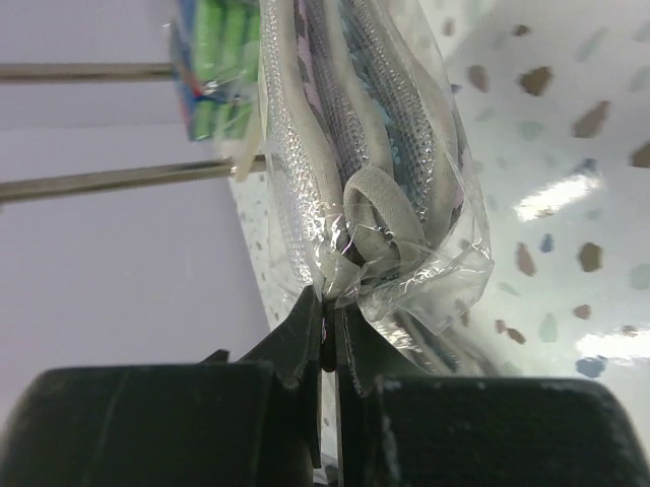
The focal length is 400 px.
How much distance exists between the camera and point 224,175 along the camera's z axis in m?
0.544

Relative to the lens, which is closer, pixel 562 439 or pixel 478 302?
pixel 562 439

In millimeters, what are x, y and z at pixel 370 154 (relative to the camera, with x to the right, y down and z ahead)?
(12, -30, 126)

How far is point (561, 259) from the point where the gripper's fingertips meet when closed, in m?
0.144

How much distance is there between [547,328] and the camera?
23.3 centimetres

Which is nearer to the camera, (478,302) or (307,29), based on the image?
(307,29)

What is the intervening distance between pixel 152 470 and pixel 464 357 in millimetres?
296

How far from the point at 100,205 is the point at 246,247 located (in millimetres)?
301

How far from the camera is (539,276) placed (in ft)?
0.760

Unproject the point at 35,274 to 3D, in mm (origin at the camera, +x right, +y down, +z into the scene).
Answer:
(-543, 45, 720)

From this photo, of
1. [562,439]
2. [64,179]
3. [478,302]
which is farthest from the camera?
[64,179]

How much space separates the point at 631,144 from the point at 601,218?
0.036 meters

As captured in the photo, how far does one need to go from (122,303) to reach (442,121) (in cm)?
77.8

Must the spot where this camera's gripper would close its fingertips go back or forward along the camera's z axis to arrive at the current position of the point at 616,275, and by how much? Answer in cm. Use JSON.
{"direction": "forward", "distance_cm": 4.4}

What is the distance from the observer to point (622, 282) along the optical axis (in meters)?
0.192

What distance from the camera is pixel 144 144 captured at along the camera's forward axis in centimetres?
86.3

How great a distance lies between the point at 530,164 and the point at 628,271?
0.074 m

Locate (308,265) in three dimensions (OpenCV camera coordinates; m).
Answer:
(-0.008, 0.005, 0.134)

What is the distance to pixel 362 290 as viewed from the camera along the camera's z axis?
129 millimetres

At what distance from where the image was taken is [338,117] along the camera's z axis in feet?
0.426

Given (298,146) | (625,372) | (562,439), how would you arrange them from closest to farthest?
(562,439) < (298,146) < (625,372)

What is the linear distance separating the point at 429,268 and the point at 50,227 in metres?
0.842

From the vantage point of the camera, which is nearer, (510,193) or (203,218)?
(510,193)

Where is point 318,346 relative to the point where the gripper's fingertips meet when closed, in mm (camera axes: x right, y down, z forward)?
(-2, 4, -58)

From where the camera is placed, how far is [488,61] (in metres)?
0.234

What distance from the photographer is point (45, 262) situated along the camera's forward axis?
73.0cm

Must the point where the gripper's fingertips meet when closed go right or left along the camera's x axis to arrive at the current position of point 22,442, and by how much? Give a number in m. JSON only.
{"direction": "left", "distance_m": 0.022}
